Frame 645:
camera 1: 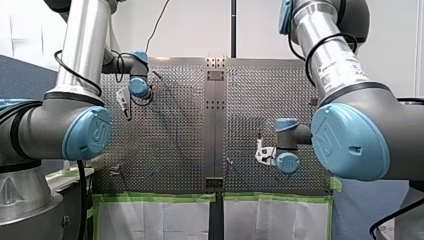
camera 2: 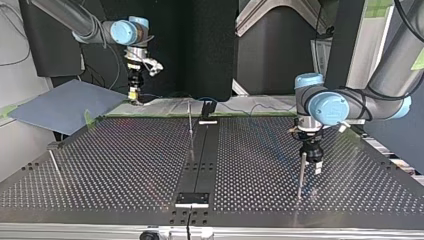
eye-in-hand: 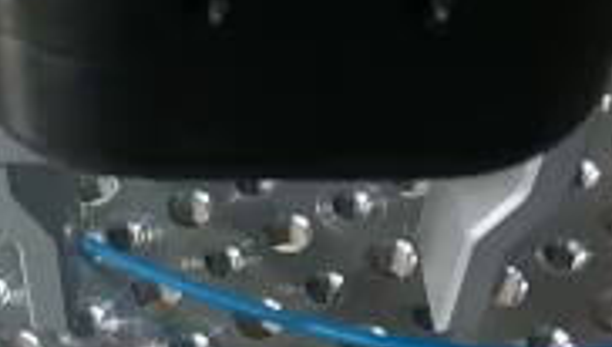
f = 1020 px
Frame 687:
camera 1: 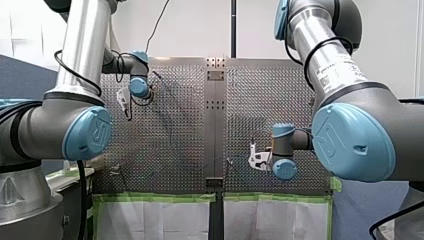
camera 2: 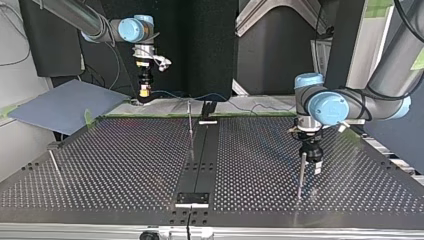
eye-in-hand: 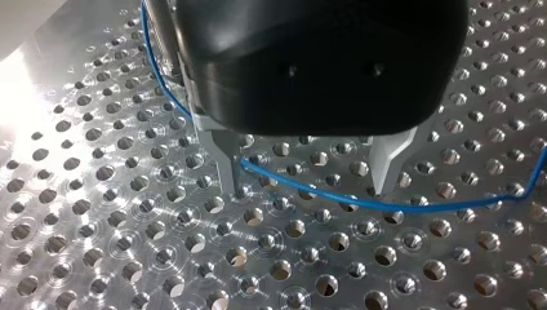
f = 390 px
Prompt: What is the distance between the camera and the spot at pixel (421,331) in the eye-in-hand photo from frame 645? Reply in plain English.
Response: 7.3 in.

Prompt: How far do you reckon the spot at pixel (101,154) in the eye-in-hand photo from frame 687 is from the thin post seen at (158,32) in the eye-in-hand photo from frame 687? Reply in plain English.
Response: They're about 2.8 in apart.

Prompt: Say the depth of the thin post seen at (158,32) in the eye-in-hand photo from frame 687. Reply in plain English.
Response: Somewhere near 8.4 in.

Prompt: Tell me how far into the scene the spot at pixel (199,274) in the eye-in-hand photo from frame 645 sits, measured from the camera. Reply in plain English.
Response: 7.5 in or so.

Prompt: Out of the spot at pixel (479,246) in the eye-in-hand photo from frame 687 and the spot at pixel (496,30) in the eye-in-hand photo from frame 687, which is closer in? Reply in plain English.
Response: The spot at pixel (479,246) in the eye-in-hand photo from frame 687 is in front.

